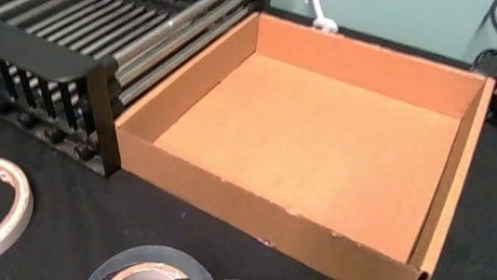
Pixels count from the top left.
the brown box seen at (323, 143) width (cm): 20.0
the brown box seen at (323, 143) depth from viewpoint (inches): 12.7
